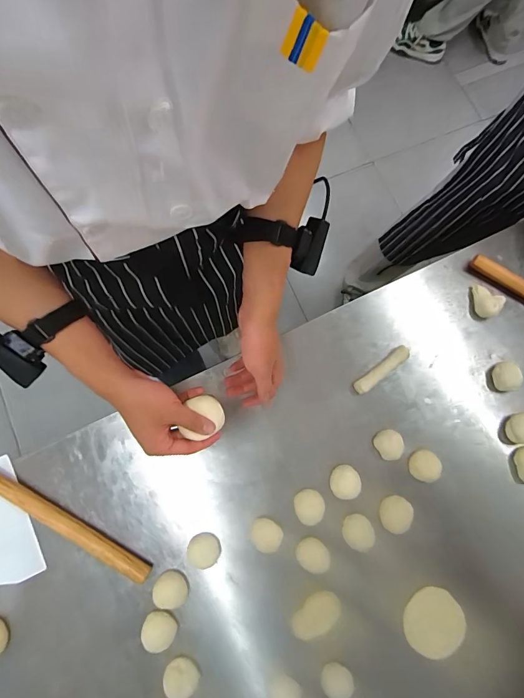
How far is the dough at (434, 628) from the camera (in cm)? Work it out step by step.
Opposite edges: (434, 586), (434, 660)
Physical size ≈ 11.5 cm
Apparent size = 660 - 586 = 74 px
Focal length ≈ 370 px
Distance = focal length · physical size / apparent size = 370 · 11.5 / 74 = 57.5 cm
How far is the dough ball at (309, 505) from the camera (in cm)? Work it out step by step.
Opposite edges: (309, 488), (309, 526)
Physical size ≈ 6.1 cm
Apparent size = 526 - 488 = 38 px
Distance = focal length · physical size / apparent size = 370 · 6.1 / 38 = 59.4 cm
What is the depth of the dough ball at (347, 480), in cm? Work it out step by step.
Opposite edges: (345, 464), (345, 500)
Physical size ≈ 5.9 cm
Apparent size = 500 - 464 = 36 px
Distance = focal length · physical size / apparent size = 370 · 5.9 / 36 = 60.6 cm
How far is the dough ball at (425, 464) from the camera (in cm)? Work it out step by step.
Opposite edges: (407, 465), (442, 465)
Physical size ≈ 5.8 cm
Apparent size = 442 - 407 = 35 px
Distance = focal length · physical size / apparent size = 370 · 5.8 / 35 = 61.3 cm
